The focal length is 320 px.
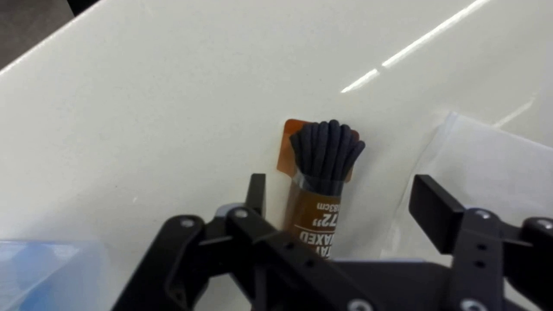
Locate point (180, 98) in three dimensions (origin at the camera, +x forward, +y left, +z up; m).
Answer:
(0.191, 0.059, 0.035)

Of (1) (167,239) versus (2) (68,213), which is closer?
(1) (167,239)

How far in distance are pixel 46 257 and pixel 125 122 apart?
0.092 m

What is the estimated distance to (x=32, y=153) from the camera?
19.0 centimetres

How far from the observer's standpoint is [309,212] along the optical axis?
0.181 m

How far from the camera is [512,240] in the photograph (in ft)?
0.367

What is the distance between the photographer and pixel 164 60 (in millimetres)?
188

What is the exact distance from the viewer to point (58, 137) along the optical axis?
19.0 cm

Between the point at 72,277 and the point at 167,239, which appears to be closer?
the point at 167,239

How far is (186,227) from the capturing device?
0.354ft

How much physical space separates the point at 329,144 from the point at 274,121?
3.9 cm

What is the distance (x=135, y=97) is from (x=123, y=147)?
0.103 ft

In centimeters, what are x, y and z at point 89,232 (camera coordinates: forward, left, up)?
(19.9, 11.9, -4.8)

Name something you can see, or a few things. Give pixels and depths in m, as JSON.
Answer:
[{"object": "thin white sheet", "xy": [497, 173], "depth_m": 0.208}]

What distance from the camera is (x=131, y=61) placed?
187mm

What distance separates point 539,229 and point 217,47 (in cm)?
17.4

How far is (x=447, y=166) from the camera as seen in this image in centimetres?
20.6

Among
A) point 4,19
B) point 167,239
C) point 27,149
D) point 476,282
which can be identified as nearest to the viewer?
point 476,282
